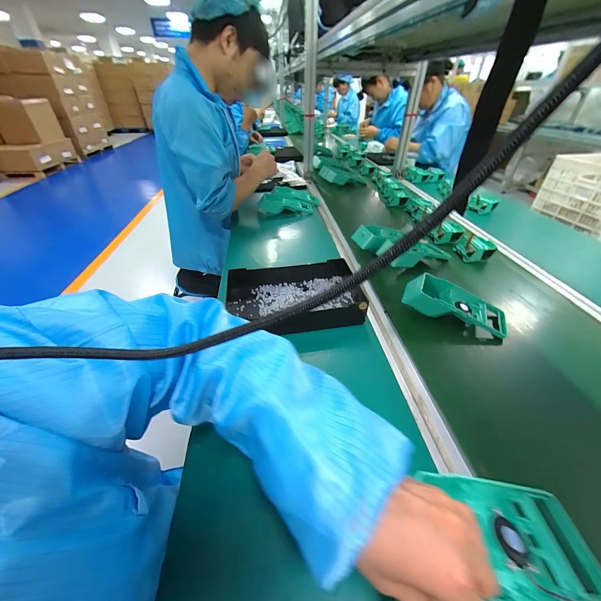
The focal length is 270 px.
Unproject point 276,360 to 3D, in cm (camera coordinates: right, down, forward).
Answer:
(-2.2, 5.6, 25.5)

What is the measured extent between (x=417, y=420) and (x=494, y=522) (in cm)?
13.3

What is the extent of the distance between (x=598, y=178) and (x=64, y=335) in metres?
2.124

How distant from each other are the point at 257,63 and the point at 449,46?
640 millimetres

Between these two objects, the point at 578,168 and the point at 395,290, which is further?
the point at 578,168

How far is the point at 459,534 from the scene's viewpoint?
0.538 feet

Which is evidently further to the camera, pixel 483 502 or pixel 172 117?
pixel 172 117

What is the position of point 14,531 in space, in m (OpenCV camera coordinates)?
(-0.162, 0.130, 0.154)

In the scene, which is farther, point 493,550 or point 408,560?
point 493,550

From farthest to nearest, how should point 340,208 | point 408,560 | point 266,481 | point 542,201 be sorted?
point 542,201 > point 340,208 > point 266,481 > point 408,560

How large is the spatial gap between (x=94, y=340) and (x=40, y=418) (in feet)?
0.181

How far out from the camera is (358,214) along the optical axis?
1363 mm

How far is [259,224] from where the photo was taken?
0.942m

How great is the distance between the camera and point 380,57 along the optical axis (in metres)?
1.107

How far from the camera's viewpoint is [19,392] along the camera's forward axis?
0.164 m

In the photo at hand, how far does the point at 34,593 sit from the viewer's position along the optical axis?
0.475 feet

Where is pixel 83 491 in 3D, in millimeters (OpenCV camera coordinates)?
(-146, 129, 183)

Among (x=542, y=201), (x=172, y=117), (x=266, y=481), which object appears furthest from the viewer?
(x=542, y=201)

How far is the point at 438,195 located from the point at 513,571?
49.25 inches

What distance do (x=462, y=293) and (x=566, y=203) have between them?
151.1 cm

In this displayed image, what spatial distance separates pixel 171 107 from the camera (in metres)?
0.718

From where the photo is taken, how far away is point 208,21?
30.23 inches

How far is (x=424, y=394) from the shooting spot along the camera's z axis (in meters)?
0.410
